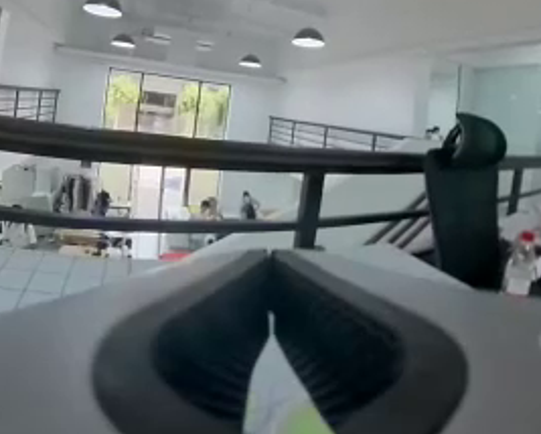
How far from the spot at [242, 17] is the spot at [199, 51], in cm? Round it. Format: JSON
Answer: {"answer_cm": 111}
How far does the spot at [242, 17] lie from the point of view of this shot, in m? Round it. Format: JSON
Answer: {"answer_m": 4.98}
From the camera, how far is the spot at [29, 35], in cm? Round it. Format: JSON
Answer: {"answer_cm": 366}
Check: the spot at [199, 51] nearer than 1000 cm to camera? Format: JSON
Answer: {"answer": true}
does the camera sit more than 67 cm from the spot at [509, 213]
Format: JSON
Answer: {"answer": true}
